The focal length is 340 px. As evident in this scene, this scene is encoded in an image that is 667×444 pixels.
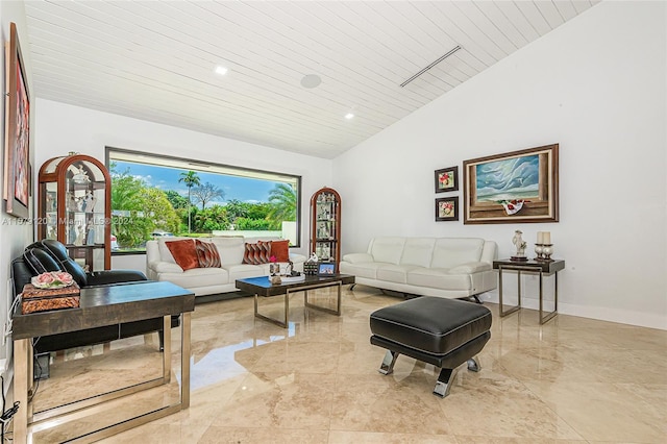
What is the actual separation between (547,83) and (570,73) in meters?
0.25

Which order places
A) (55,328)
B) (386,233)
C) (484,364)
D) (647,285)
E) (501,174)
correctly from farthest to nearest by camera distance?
(386,233)
(501,174)
(647,285)
(484,364)
(55,328)

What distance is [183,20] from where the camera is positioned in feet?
10.2

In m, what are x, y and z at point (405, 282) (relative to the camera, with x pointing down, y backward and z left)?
(0.85, -4.70, -1.01)

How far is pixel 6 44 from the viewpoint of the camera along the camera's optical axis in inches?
70.9

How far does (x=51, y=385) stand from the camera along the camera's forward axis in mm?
2150

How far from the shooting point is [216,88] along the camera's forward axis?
13.8 ft

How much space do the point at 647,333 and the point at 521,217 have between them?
172 centimetres

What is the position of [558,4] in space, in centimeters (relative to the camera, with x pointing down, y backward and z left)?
(-241, -375, -249)

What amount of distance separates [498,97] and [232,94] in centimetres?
362

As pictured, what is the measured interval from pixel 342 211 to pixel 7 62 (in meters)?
5.66

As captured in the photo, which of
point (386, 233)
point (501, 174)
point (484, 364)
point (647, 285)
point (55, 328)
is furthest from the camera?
point (386, 233)

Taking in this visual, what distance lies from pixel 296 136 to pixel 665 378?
17.3ft

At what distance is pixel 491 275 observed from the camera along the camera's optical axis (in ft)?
14.9

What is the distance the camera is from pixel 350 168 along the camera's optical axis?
684cm

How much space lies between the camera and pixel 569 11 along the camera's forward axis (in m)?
3.88

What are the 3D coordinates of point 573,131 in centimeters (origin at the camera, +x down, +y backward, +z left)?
(-107, -401, -285)

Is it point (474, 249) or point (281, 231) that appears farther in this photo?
point (281, 231)

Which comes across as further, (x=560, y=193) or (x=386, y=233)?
(x=386, y=233)

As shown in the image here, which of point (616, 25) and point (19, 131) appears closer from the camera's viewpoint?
point (19, 131)

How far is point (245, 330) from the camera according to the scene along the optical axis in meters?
3.29

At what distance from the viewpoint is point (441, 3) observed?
344 centimetres

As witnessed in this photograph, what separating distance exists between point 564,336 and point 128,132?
5.73 metres
